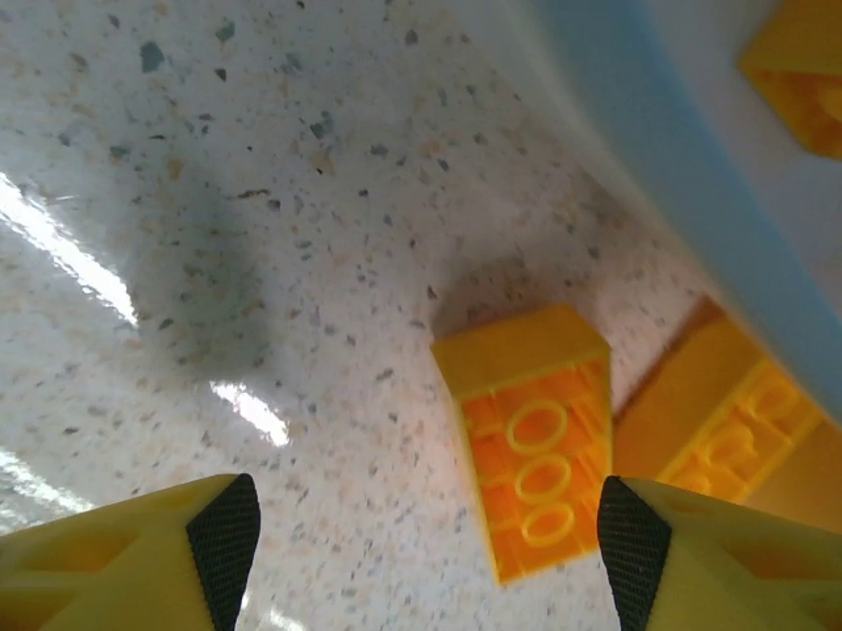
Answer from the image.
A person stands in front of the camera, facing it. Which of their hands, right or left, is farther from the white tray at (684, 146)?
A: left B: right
B
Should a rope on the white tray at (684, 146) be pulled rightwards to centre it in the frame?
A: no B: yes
A
